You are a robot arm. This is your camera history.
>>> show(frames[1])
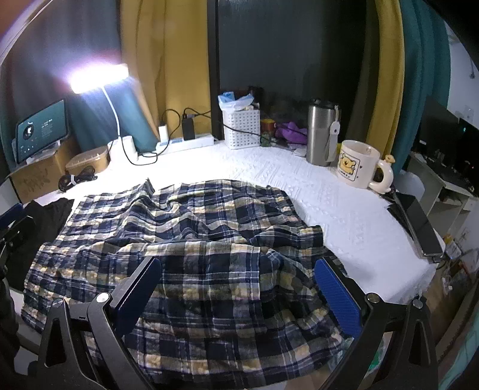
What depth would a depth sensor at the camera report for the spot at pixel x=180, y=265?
172 mm.
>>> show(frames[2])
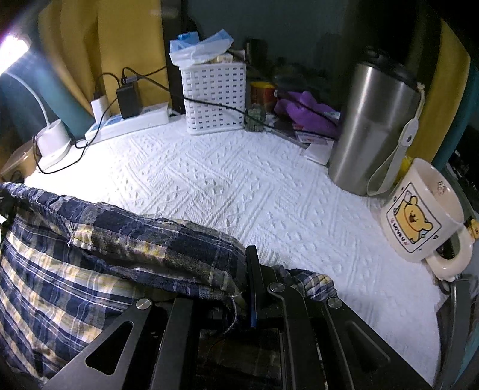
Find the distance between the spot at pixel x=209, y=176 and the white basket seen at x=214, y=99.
124 mm.
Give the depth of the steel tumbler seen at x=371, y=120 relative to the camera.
130 mm.
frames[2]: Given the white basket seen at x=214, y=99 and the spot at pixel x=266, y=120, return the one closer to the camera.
The white basket seen at x=214, y=99.
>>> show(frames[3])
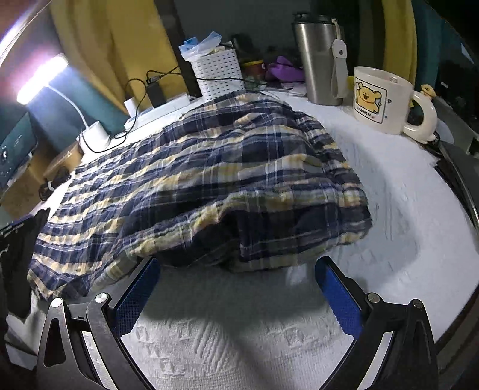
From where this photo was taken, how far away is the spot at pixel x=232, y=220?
107 mm.
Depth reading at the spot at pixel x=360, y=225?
102 mm.
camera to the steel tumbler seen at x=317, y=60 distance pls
202 mm.
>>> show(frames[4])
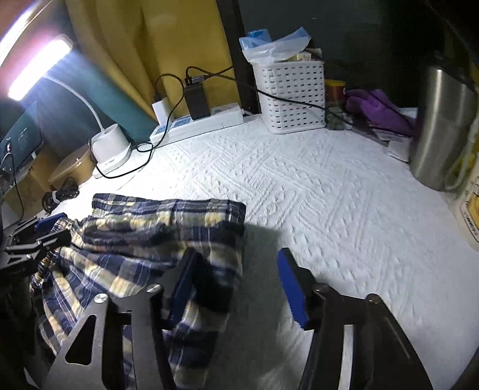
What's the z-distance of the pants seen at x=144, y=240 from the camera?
121 mm.
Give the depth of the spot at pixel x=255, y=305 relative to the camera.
127 mm.
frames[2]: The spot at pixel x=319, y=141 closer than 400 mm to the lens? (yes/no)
Yes.
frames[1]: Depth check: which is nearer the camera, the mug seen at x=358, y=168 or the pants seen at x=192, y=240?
The pants.
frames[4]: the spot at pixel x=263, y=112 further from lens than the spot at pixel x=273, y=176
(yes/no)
Yes.
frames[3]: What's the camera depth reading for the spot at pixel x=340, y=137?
197 mm.
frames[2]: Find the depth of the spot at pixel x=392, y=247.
150 mm.
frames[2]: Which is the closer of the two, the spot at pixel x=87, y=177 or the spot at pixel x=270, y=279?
The spot at pixel x=270, y=279.
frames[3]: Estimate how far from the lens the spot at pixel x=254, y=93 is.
200 mm.
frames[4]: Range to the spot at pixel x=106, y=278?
107 mm.
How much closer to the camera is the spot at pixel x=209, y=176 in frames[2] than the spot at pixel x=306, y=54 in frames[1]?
246 mm.
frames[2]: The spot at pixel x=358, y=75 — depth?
115 mm.
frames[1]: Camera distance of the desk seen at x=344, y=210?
298 mm.
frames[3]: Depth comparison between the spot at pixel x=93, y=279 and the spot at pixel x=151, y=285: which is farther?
The spot at pixel x=93, y=279.
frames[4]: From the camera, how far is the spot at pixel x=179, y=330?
84 mm.
